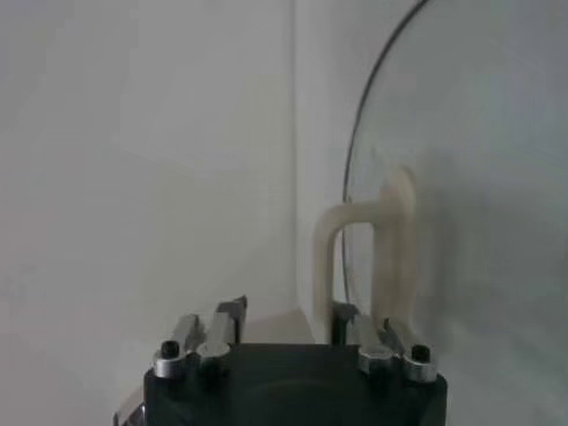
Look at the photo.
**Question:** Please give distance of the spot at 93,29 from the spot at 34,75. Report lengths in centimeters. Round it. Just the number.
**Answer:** 9

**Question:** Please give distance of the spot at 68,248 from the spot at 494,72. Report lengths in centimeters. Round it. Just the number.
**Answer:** 54

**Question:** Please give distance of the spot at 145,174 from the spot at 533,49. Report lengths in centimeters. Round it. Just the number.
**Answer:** 46

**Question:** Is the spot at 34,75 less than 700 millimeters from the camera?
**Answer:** Yes

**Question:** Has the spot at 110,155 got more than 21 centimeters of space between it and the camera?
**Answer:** Yes

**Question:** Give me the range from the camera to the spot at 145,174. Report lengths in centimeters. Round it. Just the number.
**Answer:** 51

